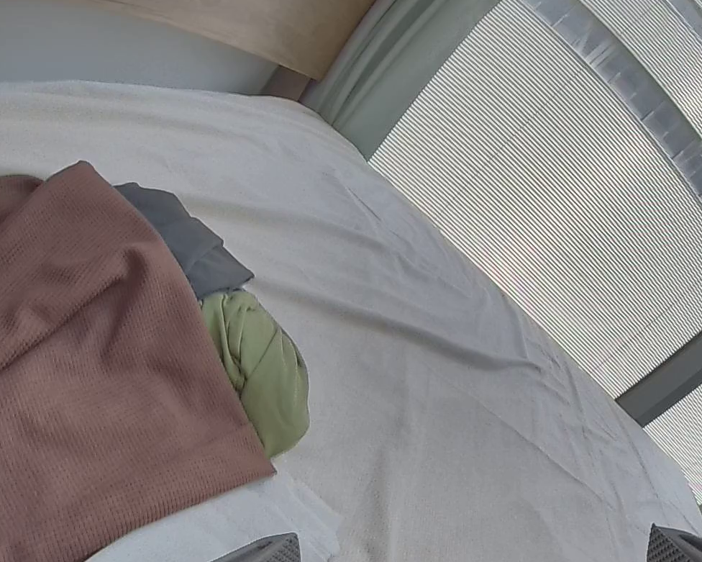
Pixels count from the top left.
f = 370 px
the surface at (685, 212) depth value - 910 mm
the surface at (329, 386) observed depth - 345 mm
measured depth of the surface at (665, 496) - 651 mm
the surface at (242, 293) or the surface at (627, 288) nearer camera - the surface at (242, 293)
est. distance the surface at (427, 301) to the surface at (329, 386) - 318 mm
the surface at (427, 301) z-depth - 619 mm
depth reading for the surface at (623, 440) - 762 mm
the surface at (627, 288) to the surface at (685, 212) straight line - 332 mm
